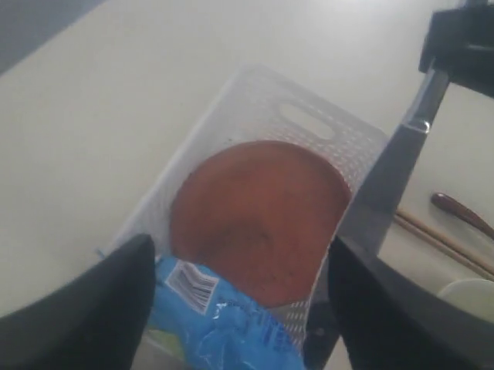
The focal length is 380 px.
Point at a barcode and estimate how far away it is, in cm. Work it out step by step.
Pixel: (194, 285)
Opposite edges: (169, 274), (211, 297)
Span in the image = sqrt((211 - 169)^2 + (297 - 274)^2) = 48 px
True span: about 2.7 cm
Distance = focal length * true span / span in the image = 380 * 2.7 / 48 = 21.4 cm
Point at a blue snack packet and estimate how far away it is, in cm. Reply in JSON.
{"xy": [225, 331], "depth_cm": 19.6}
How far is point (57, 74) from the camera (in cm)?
38.8
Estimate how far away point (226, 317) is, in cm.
20.4
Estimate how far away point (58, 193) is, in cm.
33.6
